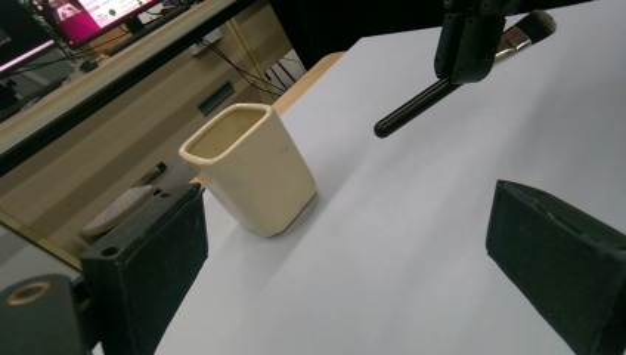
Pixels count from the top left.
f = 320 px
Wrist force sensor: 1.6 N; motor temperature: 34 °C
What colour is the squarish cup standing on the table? Cream or pale beige
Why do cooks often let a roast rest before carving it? Resting helps the meat keep more of its juices when it is cut.
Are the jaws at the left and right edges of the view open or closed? Open
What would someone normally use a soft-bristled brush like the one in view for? It is normally used for applying makeup or powder.
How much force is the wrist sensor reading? 1.6 N
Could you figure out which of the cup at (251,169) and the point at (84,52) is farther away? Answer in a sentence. In this photo, of the cup at (251,169) and the point at (84,52), the more distant one is the point at (84,52).
